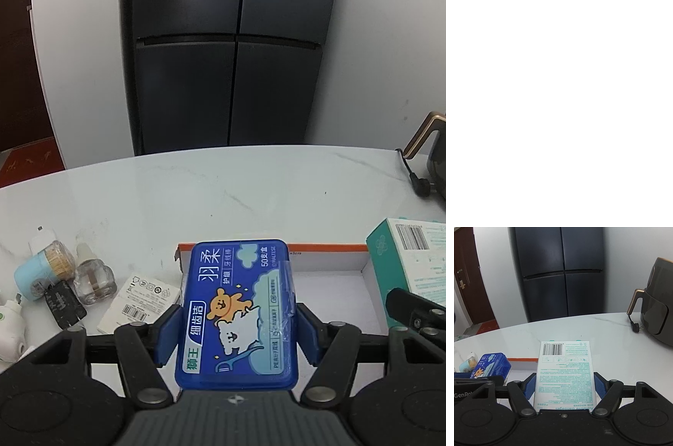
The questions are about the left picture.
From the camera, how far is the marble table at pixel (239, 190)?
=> 42.2 cm.
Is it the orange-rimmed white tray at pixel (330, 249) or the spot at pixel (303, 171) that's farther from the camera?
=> The farther one is the spot at pixel (303, 171).
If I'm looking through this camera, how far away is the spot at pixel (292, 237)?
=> The depth is 36.5 cm.
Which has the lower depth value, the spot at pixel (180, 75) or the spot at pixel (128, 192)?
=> The closer one is the spot at pixel (128, 192).
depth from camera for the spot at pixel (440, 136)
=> Roughly 42.4 cm from the viewpoint.
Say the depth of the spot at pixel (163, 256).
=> Somewhere near 33.5 cm.
